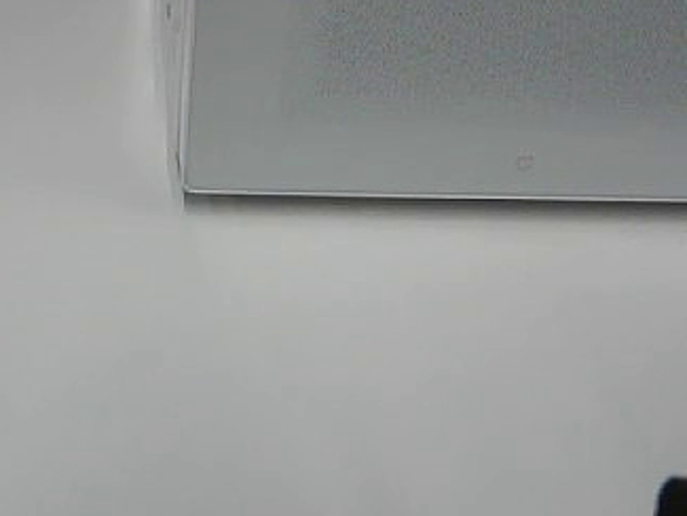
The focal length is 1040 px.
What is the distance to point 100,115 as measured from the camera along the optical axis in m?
0.572

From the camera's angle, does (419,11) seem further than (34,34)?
No

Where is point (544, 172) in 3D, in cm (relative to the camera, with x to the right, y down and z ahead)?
(9.8, -4.2, 52.7)

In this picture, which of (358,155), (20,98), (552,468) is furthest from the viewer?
(20,98)

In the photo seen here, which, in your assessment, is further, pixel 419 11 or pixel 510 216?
pixel 510 216

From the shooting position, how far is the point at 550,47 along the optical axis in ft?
1.552

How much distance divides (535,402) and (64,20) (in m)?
0.368

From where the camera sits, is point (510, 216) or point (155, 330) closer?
point (155, 330)

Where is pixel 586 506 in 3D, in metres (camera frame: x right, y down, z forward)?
(0.098, 0.101, 0.433)

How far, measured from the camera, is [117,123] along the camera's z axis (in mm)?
568

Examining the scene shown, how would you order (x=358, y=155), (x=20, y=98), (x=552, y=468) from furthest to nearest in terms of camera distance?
(x=20, y=98) → (x=358, y=155) → (x=552, y=468)

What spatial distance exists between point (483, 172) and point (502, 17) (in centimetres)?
8.9

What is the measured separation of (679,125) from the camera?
0.515 metres

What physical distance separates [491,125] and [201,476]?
21.4 centimetres

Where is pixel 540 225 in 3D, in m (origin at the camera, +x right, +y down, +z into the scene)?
(0.101, -0.017, 0.552)

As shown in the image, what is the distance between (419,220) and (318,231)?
2.13 inches

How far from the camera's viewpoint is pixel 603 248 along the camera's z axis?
0.545 m

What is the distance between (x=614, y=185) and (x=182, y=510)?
0.901 feet

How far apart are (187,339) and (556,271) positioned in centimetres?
18.8

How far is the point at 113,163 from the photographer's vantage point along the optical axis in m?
0.544

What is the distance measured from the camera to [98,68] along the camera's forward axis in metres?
0.601

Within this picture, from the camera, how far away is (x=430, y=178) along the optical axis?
1.714 feet

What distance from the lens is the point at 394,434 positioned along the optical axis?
1.461 feet
